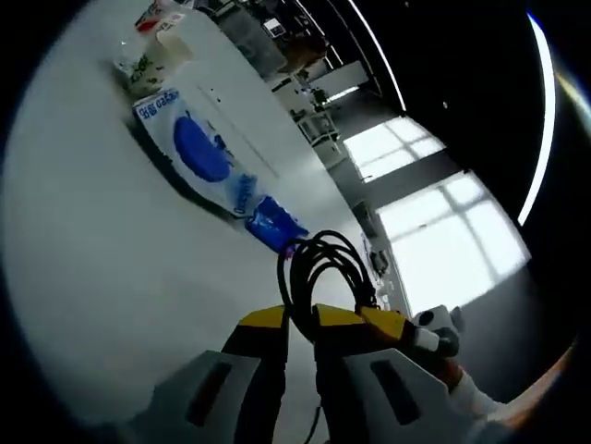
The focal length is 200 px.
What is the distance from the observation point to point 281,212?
0.330 metres

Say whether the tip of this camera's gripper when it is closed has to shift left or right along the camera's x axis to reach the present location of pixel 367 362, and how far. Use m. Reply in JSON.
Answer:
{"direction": "right", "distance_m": 0.025}

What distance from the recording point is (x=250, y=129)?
42.1 centimetres

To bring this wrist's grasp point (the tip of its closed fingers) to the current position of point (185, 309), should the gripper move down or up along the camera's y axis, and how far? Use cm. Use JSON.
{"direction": "down", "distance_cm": 3.2}

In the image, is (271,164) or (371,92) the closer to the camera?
(271,164)

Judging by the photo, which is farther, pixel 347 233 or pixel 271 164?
pixel 347 233

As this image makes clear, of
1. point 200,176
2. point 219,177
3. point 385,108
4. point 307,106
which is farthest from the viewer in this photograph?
point 385,108

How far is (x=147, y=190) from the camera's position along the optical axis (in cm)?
15.0

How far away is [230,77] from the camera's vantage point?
0.428 meters

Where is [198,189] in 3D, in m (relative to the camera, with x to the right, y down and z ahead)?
(-0.119, -0.035, 0.201)

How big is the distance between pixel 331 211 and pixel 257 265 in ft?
1.937

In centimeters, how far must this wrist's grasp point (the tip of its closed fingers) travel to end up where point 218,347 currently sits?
11.4

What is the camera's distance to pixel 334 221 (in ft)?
2.554

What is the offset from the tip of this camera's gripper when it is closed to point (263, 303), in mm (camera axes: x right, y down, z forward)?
(-48, 62, 118)

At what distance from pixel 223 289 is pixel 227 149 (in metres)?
0.217

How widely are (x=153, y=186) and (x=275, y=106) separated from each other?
2.318ft

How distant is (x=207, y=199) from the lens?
0.210 metres

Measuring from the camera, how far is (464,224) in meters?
1.909

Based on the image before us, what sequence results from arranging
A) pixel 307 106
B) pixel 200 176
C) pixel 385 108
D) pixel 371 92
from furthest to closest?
1. pixel 371 92
2. pixel 385 108
3. pixel 307 106
4. pixel 200 176

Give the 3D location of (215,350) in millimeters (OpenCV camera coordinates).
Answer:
(-84, 128, 147)

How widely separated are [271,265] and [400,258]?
238.8cm

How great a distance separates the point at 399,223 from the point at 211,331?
2.776 m

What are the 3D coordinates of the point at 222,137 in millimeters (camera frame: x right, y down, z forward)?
(-140, -145, 304)

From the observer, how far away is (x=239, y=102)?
42.4 cm

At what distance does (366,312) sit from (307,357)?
0.188 m

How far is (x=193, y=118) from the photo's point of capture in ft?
0.731

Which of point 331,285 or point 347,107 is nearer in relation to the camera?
point 331,285
